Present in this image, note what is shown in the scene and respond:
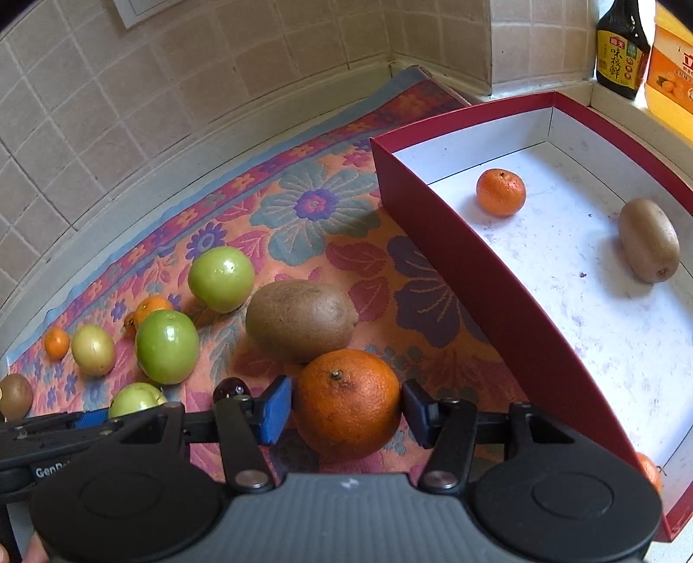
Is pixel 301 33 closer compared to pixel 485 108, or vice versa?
pixel 485 108

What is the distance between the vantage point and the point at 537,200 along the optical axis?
9.30 inches

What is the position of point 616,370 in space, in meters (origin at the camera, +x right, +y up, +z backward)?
(0.176, -0.042, -0.155)

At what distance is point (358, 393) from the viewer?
12.0 cm

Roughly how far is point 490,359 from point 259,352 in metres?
0.154

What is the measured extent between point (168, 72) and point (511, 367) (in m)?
0.447

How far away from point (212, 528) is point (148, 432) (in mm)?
46

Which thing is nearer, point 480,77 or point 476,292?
point 476,292

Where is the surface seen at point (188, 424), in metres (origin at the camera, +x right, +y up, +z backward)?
(-0.048, -0.035, -0.084)

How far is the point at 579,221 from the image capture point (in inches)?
8.54

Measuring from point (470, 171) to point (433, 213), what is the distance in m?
0.126

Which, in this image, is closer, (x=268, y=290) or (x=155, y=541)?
(x=155, y=541)

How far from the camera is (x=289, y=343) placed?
178 mm

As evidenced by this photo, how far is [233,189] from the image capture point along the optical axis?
334 millimetres

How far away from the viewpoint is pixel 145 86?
25.8cm

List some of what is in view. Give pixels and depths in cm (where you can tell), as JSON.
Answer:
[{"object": "orange jug", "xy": [671, 69]}, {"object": "dark sauce bottle", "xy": [622, 48]}, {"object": "big kiwi", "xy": [301, 321], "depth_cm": 17.4}, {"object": "little mandarin", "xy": [501, 192], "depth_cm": 21.4}, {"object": "red box", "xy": [477, 282], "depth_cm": 17.2}]

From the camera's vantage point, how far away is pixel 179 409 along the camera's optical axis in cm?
8.2

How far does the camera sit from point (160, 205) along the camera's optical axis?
1.211 ft
